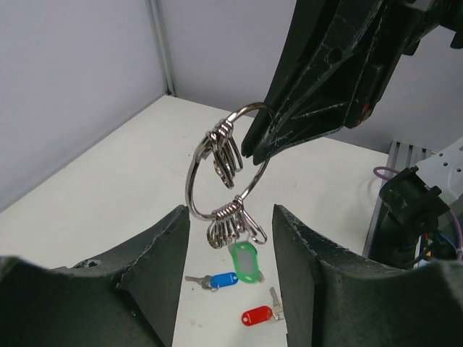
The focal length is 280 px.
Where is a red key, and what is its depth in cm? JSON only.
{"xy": [259, 314], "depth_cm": 43.5}
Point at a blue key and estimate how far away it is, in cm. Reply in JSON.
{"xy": [228, 278], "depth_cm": 47.9}
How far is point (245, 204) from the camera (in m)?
0.598
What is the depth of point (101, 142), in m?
0.780
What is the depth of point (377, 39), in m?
0.167
